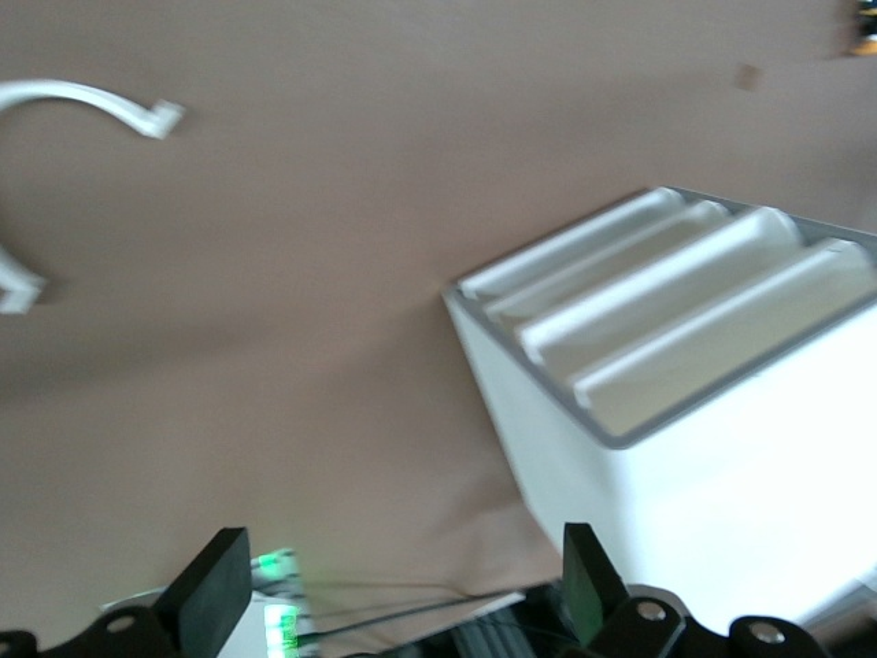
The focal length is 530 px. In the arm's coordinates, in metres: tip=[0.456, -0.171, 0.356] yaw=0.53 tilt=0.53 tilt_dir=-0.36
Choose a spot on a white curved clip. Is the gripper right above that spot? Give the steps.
White curved clip: at (22, 287)
Going straight down, the gripper lands at: (287, 226)
Offset right in the picture ≈ -0.198 m
Offset up in the picture ≈ -0.015 m
Picture right, in the arm's axes = (cos(yaw), sin(yaw)) = (cos(0.53), sin(0.53)) = (0.863, 0.506)
Picture up, in the arm's axes = (-sin(yaw), cos(yaw)) = (-0.506, 0.863)
Move = offset right × picture right + offset up × picture up = -0.198 × (0.863, 0.506) + (-0.015) × (-0.506, 0.863) = (-0.163, -0.113) m
New position = tip + move = (0.456, -0.171) + (-0.163, -0.113) = (0.293, -0.284) m
Length of the move = √((-0.163)² + (-0.113)²) = 0.198 m
Lined up (within 0.02 m)? 0.198 ≥ 0.02, so no
